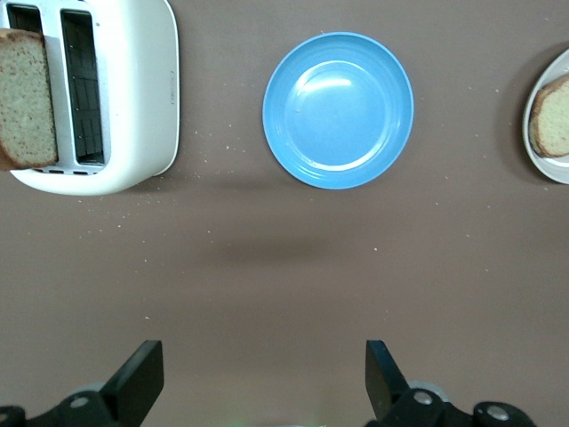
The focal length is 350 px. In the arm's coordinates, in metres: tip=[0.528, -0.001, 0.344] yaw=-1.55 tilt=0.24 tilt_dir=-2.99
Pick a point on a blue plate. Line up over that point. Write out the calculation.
Blue plate: at (339, 102)
Spot straight below the gripper: (271, 182)
Gap right in the image ≈ 0.094 m
Gap up in the image ≈ 0.108 m
Image right, in the arm's axes = (cos(yaw), sin(yaw)) = (cos(-1.55), sin(-1.55)) = (0.021, -1.000)
Image up, in the arm's axes = (-sin(yaw), cos(yaw)) = (1.000, 0.021)
Move = gap right · image right + gap up · image up = 0.094 · (0.021, -1.000) + 0.108 · (1.000, 0.021) = (0.110, -0.092) m
Target = tip + move = (0.528, -0.001) + (0.110, -0.092) = (0.638, -0.093) m
Distance to move = √(0.110² + (-0.092)²) = 0.143 m
Lined up before the move (within 0.02 m)? 0.143 ≥ 0.02, so no
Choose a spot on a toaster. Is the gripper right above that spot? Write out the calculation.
Toaster: at (111, 49)
Spot straight below the gripper: (271, 182)
Gap right in the image ≈ -0.130 m
Gap up in the image ≈ 0.158 m
Image right, in the arm's axes = (cos(yaw), sin(yaw)) = (cos(-1.55), sin(-1.55)) = (0.021, -1.000)
Image up, in the arm's axes = (-sin(yaw), cos(yaw)) = (1.000, 0.021)
Move = gap right · image right + gap up · image up = -0.130 · (0.021, -1.000) + 0.158 · (1.000, 0.021) = (0.155, 0.133) m
Target = tip + move = (0.528, -0.001) + (0.155, 0.133) = (0.683, 0.132) m
Distance to move = √(0.155² + 0.133²) = 0.204 m
Lined up (within 0.02 m)? 0.204 ≥ 0.02, so no
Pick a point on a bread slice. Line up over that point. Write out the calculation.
Bread slice: at (28, 146)
Spot straight below the gripper: (271, 182)
Gap right in the image ≈ -0.194 m
Gap up in the image ≈ 0.082 m
Image right, in the arm's axes = (cos(yaw), sin(yaw)) = (cos(-1.55), sin(-1.55)) = (0.021, -1.000)
Image up, in the arm's axes = (-sin(yaw), cos(yaw)) = (1.000, 0.021)
Move = gap right · image right + gap up · image up = -0.194 · (0.021, -1.000) + 0.082 · (1.000, 0.021) = (0.078, 0.196) m
Target = tip + move = (0.528, -0.001) + (0.078, 0.196) = (0.606, 0.195) m
Distance to move = √(0.078² + 0.196²) = 0.211 m
Lined up before the move (within 0.02 m)? 0.211 ≥ 0.02, so no
